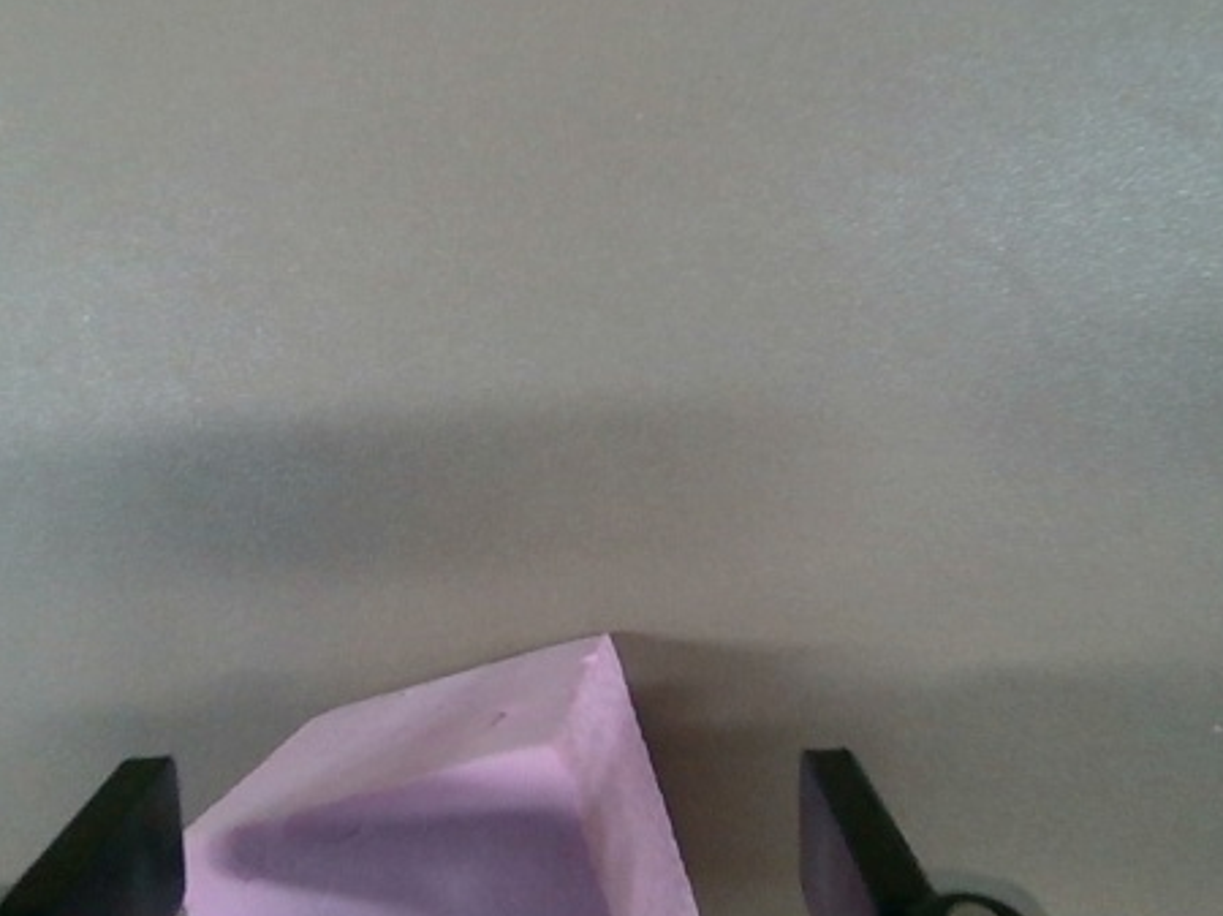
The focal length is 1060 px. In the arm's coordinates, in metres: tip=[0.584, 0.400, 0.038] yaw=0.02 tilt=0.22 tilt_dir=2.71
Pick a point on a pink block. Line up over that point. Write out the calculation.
Pink block: pixel (452, 857)
Where the gripper would land: (494, 767)
Error right in the picture ≈ 0.000 m
Error up in the picture ≈ -0.003 m
Picture right, in the arm's axes = (cos(yaw), sin(yaw)) = (cos(0.02), sin(0.02)) = (1.000, 0.020)
Picture up, in the arm's axes = (-sin(yaw), cos(yaw)) = (-0.020, 1.000)
Move = error right * picture right + error up * picture up = 0.000 * (1.000, 0.020) + (-0.003) * (-0.020, 1.000) = (0.000, -0.003) m
Goal = tip + move = (0.584, 0.400) + (0.000, -0.003) = (0.584, 0.397) m
Distance to move = sqrt(0.000^2 + (-0.003)^2) = 0.003 m
Lined up already (within 0.02 m)? 0.003 < 0.02, so yes
